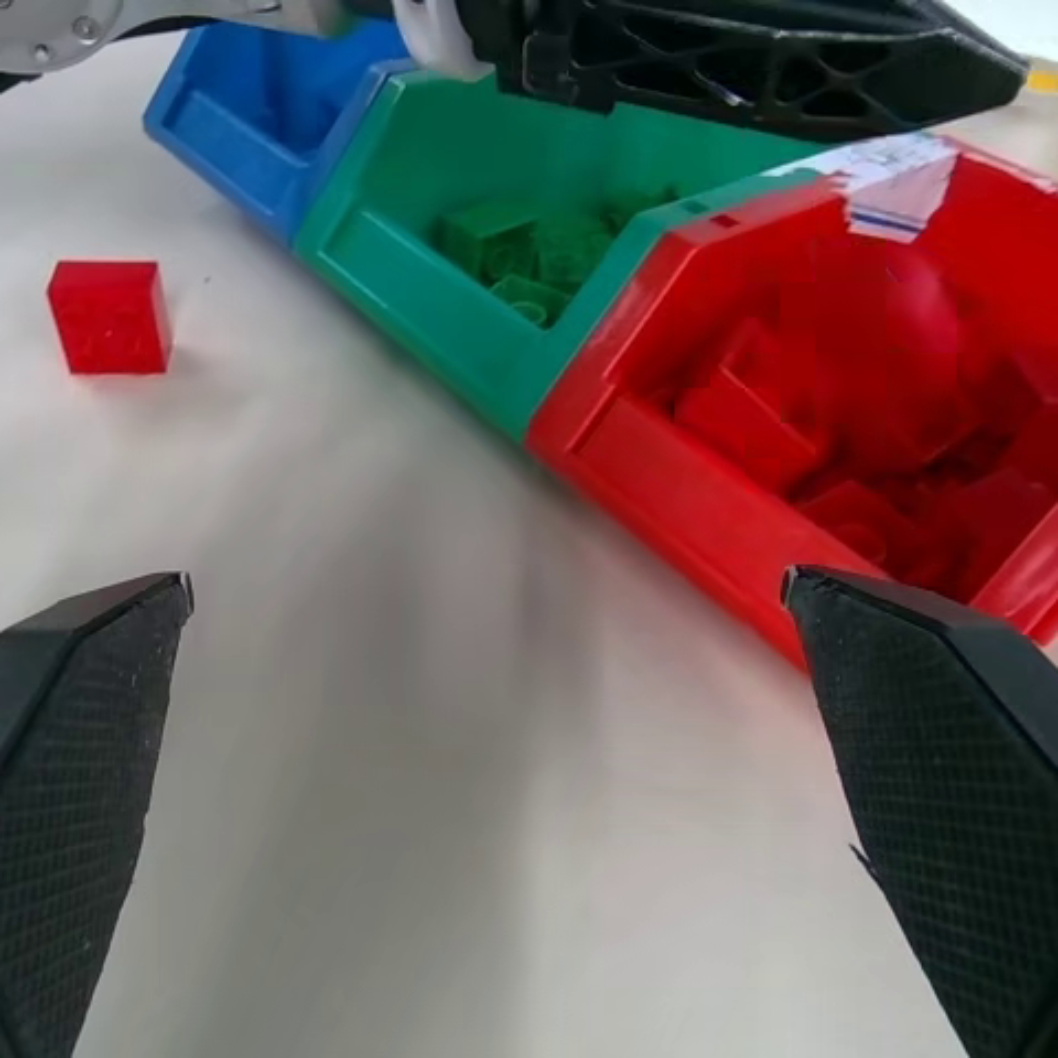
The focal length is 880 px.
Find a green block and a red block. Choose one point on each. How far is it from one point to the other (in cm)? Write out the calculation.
Green block: at (378, 221), depth ≈ 27.7 cm
Red block: at (106, 303), depth ≈ 26.8 cm
Difference in the image plane ≈ 8.8 cm
Depth difference = 27.7 - 26.8 = 0.9 cm
Distance = √(difference in the image plane² + depth difference²) = √(8.8² + 0.9²) = 8.8 cm
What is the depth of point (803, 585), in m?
0.100
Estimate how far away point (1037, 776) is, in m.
0.062
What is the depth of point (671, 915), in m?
0.176
